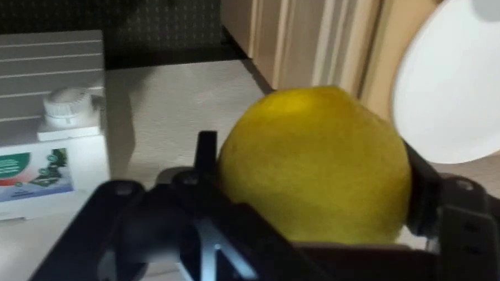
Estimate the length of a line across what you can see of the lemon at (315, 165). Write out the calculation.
True span ~ 6.3 cm
Opposite edges: (219, 165), (409, 165)
Span in pixels = 409 - 219 = 190 px
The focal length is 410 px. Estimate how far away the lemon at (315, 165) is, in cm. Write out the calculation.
Distance from the camera = focal length * true span / span in pixels = 410 * 6.3 / 190 = 13.6 cm
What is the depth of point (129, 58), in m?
1.153
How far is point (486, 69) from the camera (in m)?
0.498
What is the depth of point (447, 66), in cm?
48.2
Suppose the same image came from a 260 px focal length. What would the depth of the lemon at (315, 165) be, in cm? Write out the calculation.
Distance from the camera = focal length * true span / span in pixels = 260 * 6.3 / 190 = 8.6 cm
